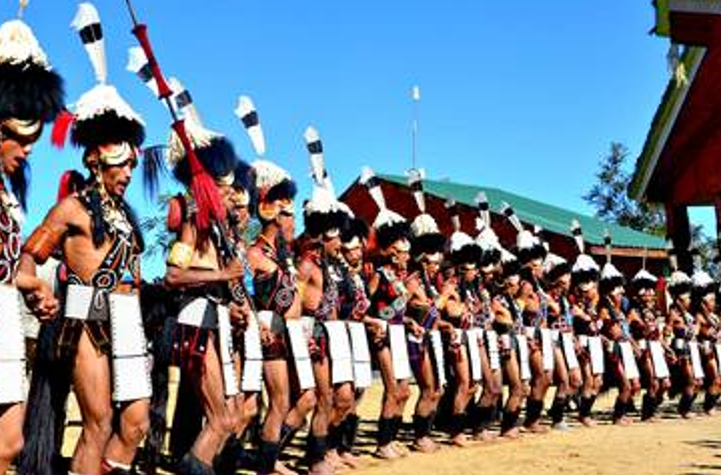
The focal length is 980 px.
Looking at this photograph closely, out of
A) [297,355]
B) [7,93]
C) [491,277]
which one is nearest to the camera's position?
[7,93]

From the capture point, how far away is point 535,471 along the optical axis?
7.53m

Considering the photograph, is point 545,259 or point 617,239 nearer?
point 545,259

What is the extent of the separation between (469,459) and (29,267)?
16.3 feet

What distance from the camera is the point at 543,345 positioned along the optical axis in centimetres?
1103

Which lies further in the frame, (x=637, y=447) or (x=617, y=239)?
(x=617, y=239)

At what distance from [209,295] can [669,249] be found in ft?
49.6

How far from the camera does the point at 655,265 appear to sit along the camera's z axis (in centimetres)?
2667

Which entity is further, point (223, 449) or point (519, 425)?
point (519, 425)

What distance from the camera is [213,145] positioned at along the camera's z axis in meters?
6.16

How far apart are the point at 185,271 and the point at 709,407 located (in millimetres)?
10674

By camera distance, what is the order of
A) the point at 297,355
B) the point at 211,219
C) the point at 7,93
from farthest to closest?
1. the point at 297,355
2. the point at 211,219
3. the point at 7,93

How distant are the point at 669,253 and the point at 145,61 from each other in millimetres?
15027

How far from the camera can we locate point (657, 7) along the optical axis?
1533cm

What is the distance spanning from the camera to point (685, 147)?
815 inches

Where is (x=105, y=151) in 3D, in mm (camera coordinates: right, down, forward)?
(-1280, -430, 4844)

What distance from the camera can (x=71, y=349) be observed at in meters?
4.77

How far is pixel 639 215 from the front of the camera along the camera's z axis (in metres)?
53.4

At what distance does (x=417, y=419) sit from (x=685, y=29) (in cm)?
962

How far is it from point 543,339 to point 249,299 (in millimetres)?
5611

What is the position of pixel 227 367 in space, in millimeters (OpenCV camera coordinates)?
(-786, 765, 5805)

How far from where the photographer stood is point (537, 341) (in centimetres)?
1104

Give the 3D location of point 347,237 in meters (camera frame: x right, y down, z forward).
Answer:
(-0.11, 0.00, 8.12)
